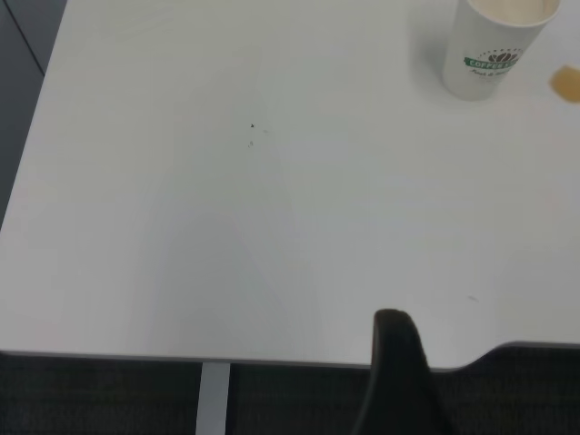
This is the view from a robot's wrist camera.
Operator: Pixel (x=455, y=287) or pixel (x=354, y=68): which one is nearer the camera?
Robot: pixel (x=455, y=287)
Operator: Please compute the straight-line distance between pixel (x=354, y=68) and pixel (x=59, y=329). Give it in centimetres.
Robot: about 39.1 centimetres
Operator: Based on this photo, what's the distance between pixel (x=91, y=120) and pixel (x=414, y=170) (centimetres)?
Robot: about 32.7 centimetres
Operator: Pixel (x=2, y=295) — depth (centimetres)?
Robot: about 48.3 centimetres
